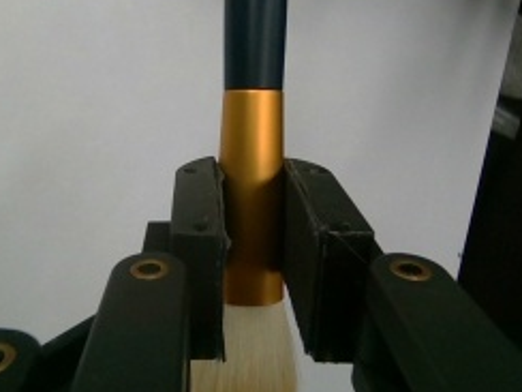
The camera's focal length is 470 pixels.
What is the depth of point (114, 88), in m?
0.228
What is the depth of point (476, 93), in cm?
28.8
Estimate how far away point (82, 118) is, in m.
0.217
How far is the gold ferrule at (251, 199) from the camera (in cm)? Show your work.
Physical size ≈ 4.1 cm
Edge pixels: (251, 91), (251, 305)
Apparent size = 305 − 91 = 214 px
Depth = focal length × physical size / apparent size = 470 × 4.1 / 214 = 9.0 cm
